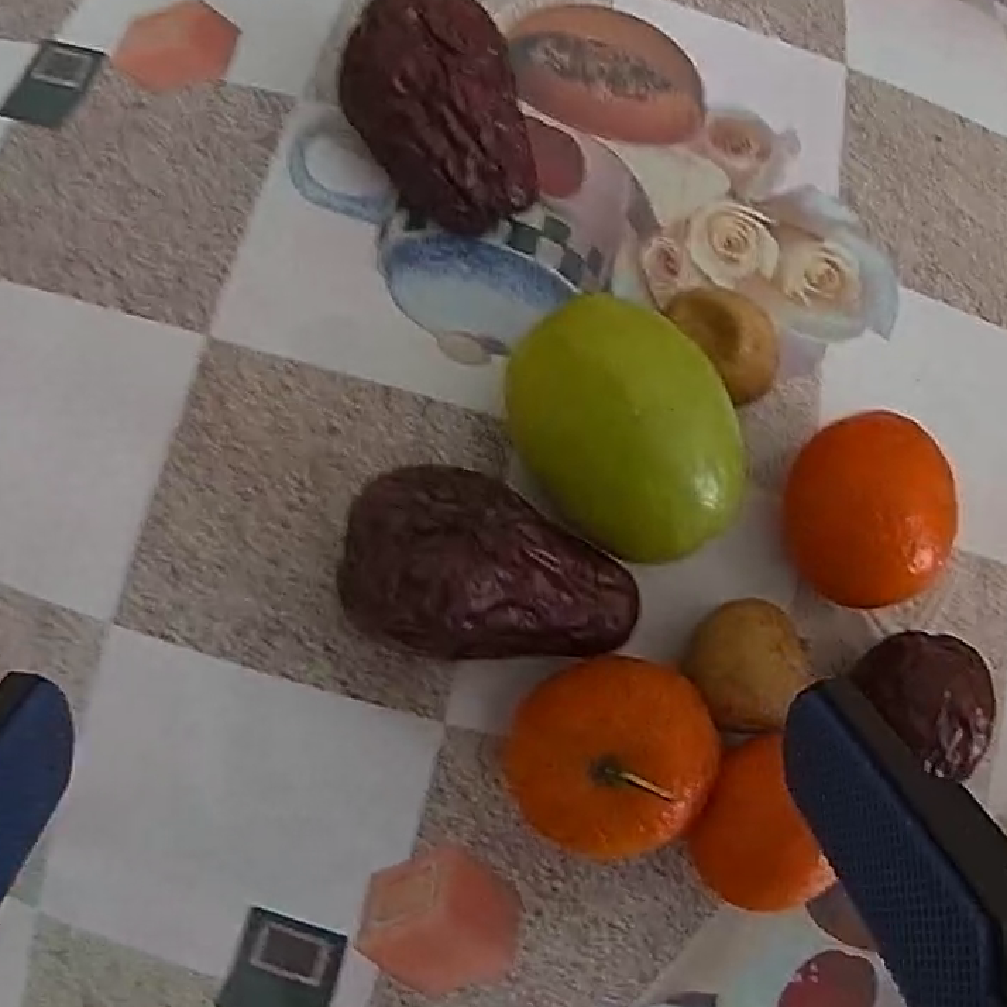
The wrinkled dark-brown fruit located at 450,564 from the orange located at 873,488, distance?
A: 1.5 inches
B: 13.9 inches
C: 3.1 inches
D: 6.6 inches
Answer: C
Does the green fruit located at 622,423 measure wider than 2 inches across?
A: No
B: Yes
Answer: A
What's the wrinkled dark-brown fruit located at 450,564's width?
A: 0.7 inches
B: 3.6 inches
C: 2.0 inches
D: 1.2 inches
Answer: D
